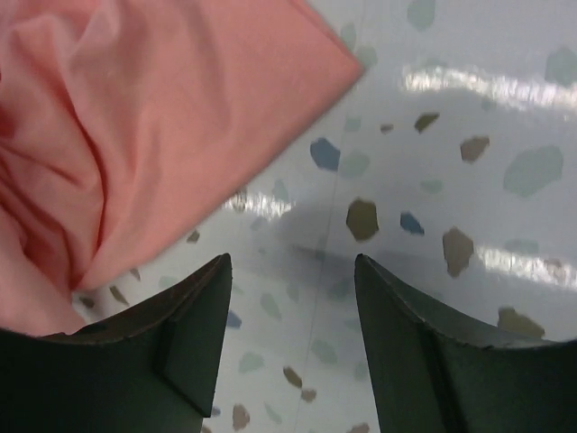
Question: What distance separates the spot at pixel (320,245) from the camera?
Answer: About 16.6 centimeters.

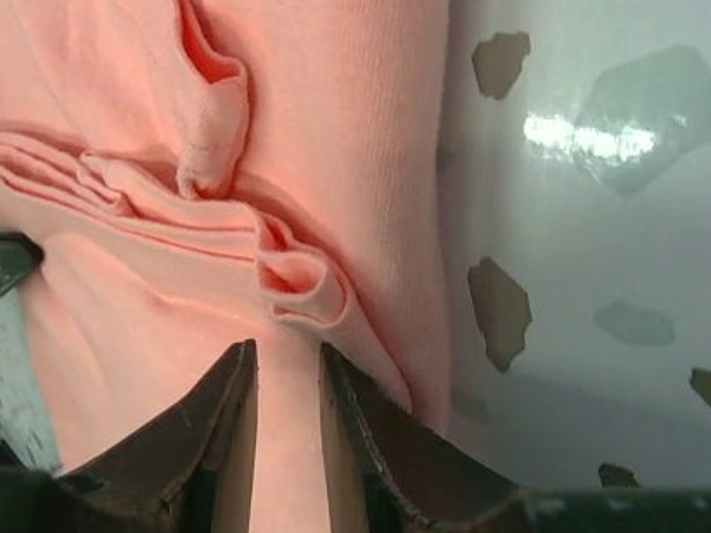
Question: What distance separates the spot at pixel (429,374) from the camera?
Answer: About 13.3 centimeters.

